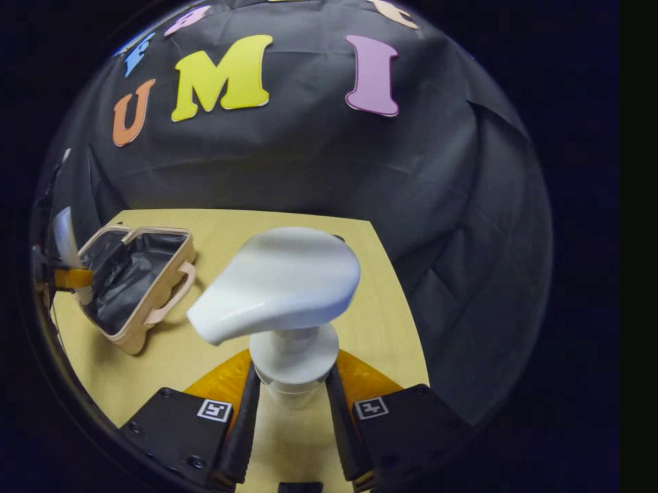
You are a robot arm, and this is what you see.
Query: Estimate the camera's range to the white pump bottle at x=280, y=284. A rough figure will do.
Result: 63 mm
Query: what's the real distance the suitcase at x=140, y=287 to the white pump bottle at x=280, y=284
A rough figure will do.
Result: 417 mm
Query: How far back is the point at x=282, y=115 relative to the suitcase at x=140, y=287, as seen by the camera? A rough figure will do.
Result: 229 mm
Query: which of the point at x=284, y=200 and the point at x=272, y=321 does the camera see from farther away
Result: The point at x=284, y=200
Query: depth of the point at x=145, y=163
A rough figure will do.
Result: 521 mm
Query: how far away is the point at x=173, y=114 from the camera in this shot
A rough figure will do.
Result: 467 mm
